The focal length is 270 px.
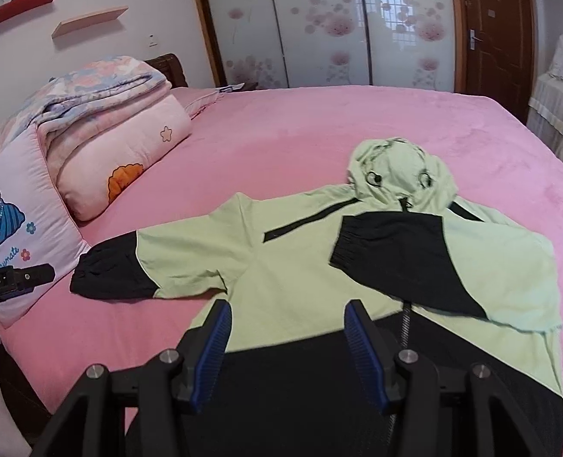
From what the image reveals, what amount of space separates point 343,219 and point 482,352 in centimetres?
30.4

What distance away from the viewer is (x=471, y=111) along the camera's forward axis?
2.781 feet

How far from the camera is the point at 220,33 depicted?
182.9 centimetres

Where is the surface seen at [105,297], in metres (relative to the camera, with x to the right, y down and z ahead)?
(-0.333, 0.127, 0.402)

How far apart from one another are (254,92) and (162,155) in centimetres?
84.9

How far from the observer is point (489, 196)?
0.437 metres

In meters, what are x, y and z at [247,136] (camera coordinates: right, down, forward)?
(-0.119, -0.318, 0.870)

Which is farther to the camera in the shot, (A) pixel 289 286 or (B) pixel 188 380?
(A) pixel 289 286

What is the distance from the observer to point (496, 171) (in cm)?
49.7

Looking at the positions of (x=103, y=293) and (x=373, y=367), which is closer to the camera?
(x=373, y=367)

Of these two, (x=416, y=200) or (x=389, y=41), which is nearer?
(x=416, y=200)

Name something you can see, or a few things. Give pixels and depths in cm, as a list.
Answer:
- jacket [287,267]: 39.1 cm
- folded sleeve [394,259]: 36.1 cm
- outstretched sleeve [115,271]: 44.2 cm

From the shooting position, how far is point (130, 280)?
0.416 m

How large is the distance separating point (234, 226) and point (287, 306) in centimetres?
19.1

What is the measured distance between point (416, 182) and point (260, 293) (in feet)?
1.220

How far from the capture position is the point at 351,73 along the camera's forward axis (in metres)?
1.763

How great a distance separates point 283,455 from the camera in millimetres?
195

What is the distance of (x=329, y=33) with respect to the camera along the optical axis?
1589 mm
